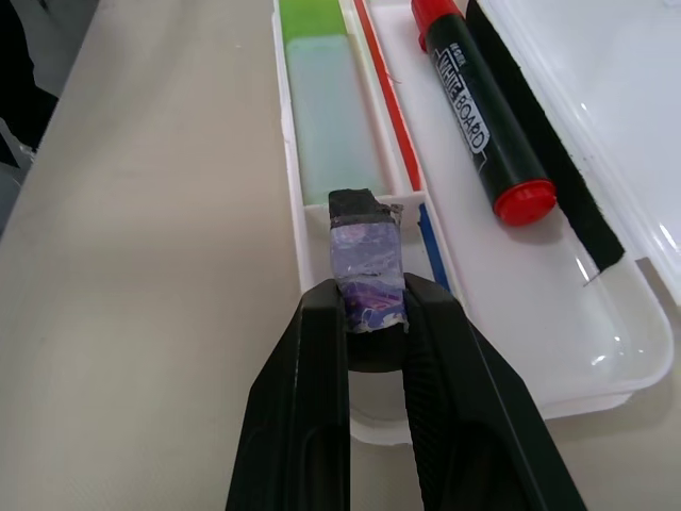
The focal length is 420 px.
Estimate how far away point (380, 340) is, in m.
0.084
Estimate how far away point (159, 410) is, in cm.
11.6
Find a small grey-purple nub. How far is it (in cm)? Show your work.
Pixel: (364, 257)
Edge pixels: (331, 262), (401, 259)
Size in the image = sqrt((401 - 331)^2 + (262 - 259)^2) = 70 px
Physical size ≈ 1.5 cm
Depth = focal length * physical size / size in the image = 420 * 1.5 / 70 = 9.0 cm
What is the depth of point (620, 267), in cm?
12.5
